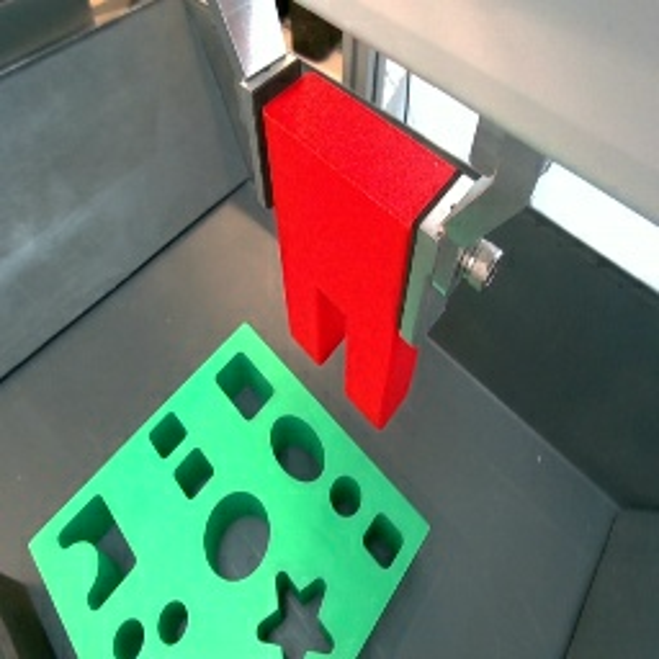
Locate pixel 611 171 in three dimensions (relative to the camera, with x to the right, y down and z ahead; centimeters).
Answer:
(4.5, -1.9, 6.2)

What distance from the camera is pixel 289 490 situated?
0.34 meters

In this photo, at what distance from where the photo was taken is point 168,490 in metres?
0.34

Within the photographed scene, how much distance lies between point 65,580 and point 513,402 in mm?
422

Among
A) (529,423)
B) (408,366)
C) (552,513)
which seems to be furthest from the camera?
(529,423)

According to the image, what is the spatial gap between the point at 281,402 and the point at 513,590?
238mm

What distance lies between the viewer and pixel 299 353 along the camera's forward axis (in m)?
0.46

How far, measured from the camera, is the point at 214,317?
481 millimetres

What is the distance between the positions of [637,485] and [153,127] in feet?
2.00

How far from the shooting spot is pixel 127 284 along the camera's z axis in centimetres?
50.4

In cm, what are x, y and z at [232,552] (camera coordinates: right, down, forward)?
(-8.0, 15.1, 36.0)

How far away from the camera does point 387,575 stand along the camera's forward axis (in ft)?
1.00

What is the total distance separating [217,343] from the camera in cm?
46.4

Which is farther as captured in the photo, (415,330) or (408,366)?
(408,366)

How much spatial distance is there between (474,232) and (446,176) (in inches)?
0.79

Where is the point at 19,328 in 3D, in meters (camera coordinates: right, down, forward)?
(-0.340, -0.001, 0.447)

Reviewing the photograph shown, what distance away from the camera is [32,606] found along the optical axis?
340mm

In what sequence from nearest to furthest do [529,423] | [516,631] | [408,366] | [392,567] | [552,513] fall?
[408,366]
[392,567]
[516,631]
[552,513]
[529,423]

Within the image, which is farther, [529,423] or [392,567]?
[529,423]

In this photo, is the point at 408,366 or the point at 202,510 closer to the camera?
the point at 408,366

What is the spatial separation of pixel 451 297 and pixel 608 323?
0.456 feet

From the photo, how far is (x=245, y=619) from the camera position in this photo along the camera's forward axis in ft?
0.96
